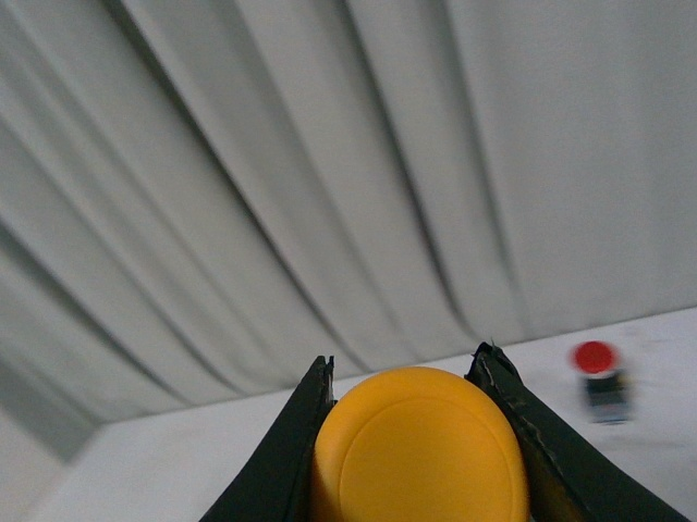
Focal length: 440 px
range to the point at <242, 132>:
0.408 m
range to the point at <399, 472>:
0.071 m
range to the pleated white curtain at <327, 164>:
0.410 m
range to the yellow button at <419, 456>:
0.071 m
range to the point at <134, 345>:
0.632 m
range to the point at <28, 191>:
0.505 m
